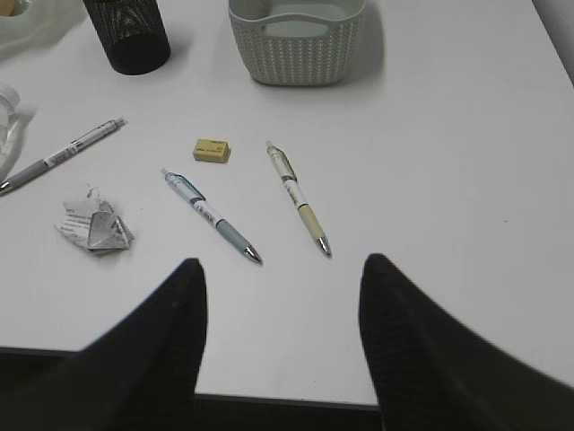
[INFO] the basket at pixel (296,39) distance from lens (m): 0.450
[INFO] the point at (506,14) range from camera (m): 0.584
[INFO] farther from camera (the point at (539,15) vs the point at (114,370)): point at (539,15)
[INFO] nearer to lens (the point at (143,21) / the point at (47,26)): point at (143,21)
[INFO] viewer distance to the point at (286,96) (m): 0.507
